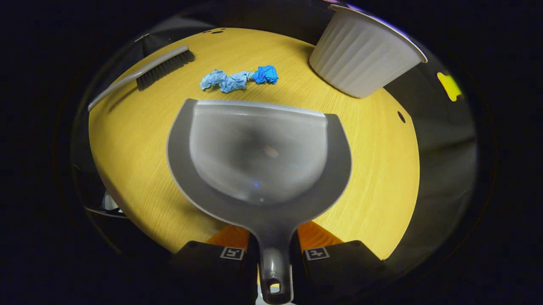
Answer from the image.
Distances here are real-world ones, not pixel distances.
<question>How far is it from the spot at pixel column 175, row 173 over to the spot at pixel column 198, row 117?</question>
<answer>Around 0.098 meters.</answer>
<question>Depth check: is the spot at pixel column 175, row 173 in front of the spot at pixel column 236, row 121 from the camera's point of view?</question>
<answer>Yep.</answer>
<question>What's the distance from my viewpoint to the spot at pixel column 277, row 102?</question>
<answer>Around 0.200 meters.</answer>
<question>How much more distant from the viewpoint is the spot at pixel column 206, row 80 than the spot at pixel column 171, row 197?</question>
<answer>Around 0.034 meters.</answer>
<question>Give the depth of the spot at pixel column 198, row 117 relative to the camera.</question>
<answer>Around 0.159 meters.</answer>
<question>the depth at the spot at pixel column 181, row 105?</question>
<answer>Around 0.164 meters.</answer>
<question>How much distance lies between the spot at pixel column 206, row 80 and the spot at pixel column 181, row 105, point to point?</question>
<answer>Around 0.060 meters.</answer>
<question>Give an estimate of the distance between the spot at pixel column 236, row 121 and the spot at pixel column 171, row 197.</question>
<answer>Around 0.143 meters.</answer>
